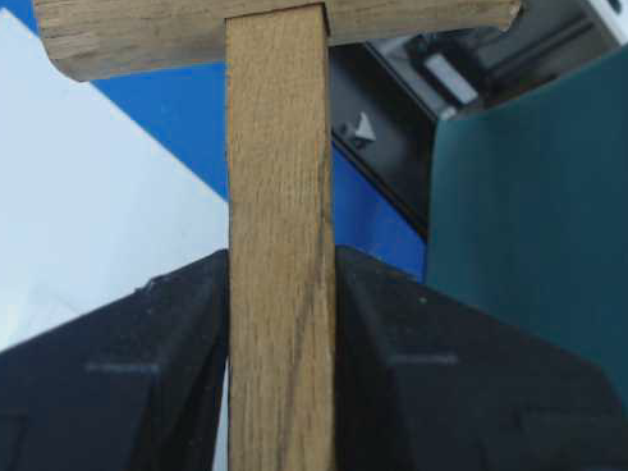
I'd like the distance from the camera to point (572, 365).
~0.088 m
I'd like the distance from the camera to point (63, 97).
~0.436 m
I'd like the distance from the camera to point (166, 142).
~0.486 m
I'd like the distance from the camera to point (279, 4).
~0.148 m
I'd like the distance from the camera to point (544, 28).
~1.910 m
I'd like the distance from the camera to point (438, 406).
~0.079 m
